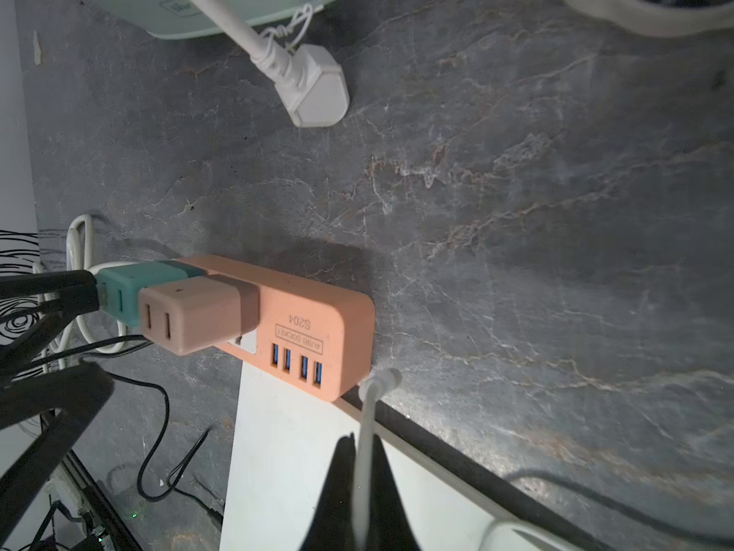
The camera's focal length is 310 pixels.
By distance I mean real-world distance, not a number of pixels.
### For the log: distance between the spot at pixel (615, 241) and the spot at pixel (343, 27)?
158 mm

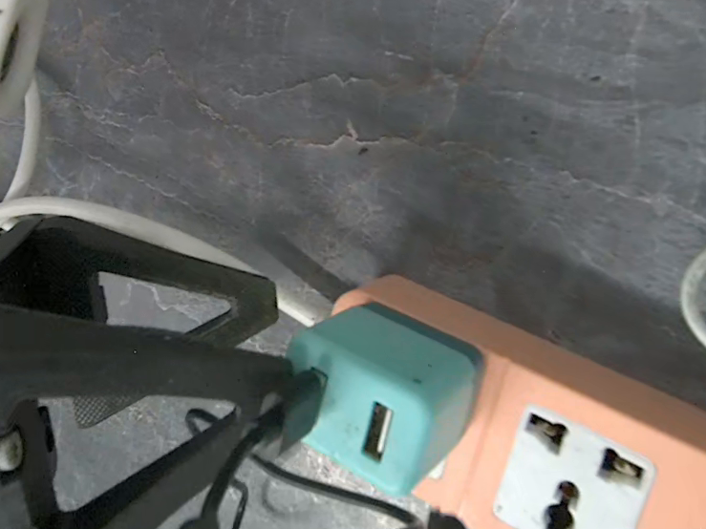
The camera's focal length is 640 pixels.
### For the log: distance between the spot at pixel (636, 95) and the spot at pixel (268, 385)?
132 mm

